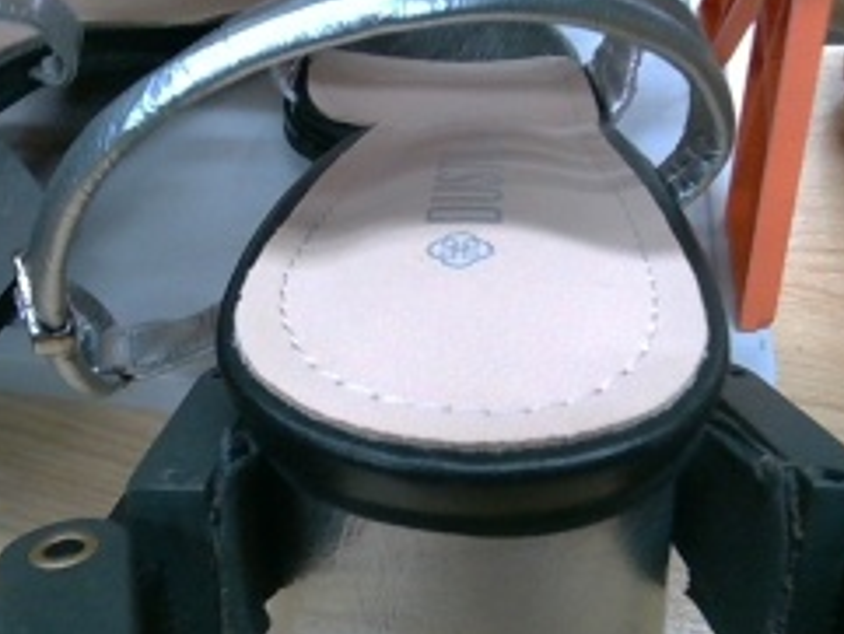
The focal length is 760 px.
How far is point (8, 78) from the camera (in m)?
0.154
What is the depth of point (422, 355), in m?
0.076
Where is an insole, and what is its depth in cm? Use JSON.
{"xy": [471, 309], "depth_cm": 8.1}
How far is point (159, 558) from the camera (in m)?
0.069
